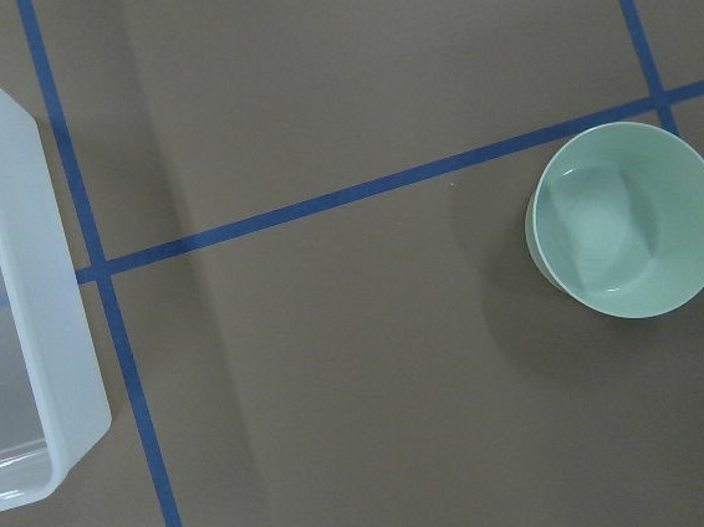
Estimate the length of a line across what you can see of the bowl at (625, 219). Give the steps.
Physical size ≈ 12.1 cm
Opposite edges: (621, 122), (621, 317)
Apparent size = 317 - 122 = 195 px
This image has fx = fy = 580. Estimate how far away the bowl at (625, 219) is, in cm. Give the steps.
Depth = focal length · physical size / apparent size = 580 · 12.1 / 195 = 36.0 cm
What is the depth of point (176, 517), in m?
0.376
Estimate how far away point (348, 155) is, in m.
0.391
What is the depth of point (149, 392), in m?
0.380
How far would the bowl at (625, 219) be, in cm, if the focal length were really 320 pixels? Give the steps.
Depth = focal length · physical size / apparent size = 320 · 12.1 / 195 = 19.9 cm
